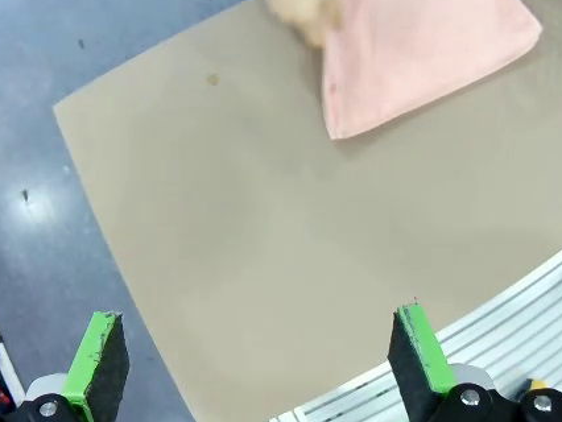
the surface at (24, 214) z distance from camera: 63 inches
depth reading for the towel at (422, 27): 27 inches
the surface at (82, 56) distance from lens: 66 inches
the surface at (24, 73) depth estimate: 66 inches
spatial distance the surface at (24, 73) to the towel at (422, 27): 63 inches
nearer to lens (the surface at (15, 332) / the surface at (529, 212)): The surface at (529, 212)
